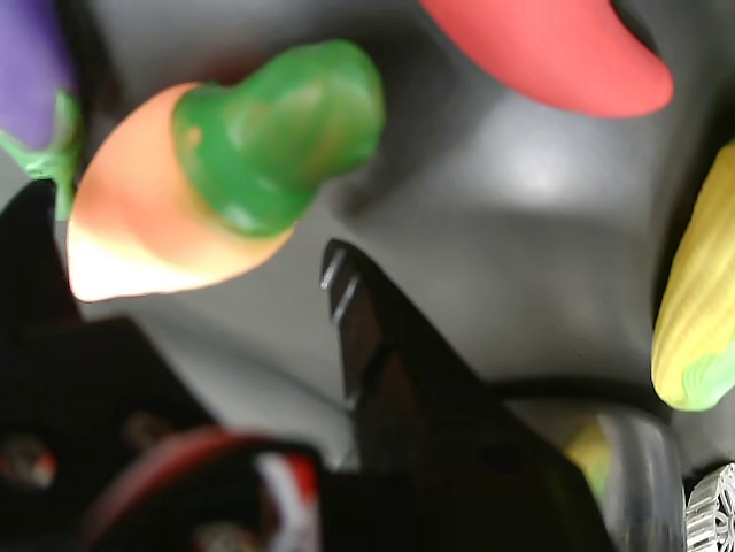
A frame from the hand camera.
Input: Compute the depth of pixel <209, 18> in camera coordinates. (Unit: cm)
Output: Looking through the camera, pixel <209, 18> is about 10.3 cm away.
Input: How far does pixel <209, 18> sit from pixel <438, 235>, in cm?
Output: Measured in 3D, the distance from pixel <438, 235> to pixel <209, 18> is 9.0 cm.
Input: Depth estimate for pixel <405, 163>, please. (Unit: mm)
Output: The z-distance from the camera to pixel <405, 163> is 130 mm.
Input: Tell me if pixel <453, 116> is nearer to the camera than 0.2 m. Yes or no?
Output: yes
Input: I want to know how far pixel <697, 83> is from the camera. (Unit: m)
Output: The camera is separated from pixel <697, 83> by 0.092 m.
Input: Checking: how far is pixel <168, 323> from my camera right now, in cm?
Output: From the lens, pixel <168, 323> is about 20.1 cm away.
